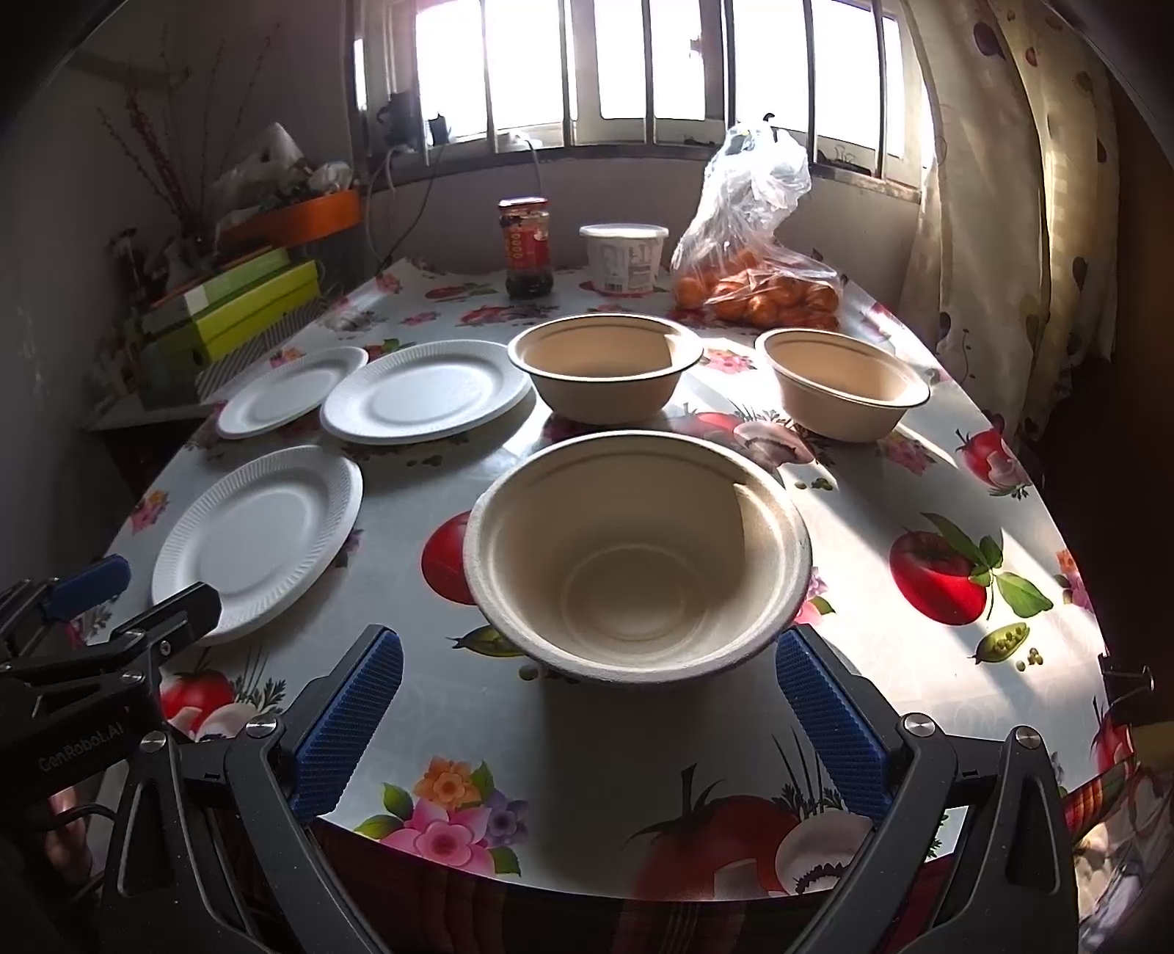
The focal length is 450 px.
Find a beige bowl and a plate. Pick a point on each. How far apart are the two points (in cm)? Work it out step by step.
Beige bowl: pixel (637, 356), depth ≈ 33.5 cm
Plate: pixel (263, 534), depth ≈ 23.9 cm
Offset in the image plane ≈ 28.3 cm
Depth offset = 33.5 − 23.9 = 9.6 cm
Distance = √(offset in the image plane² + depth offset²) = √(28.3² + 9.6²) = 29.9 cm
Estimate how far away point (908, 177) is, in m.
0.536
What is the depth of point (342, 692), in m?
0.077
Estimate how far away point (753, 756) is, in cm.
13.9
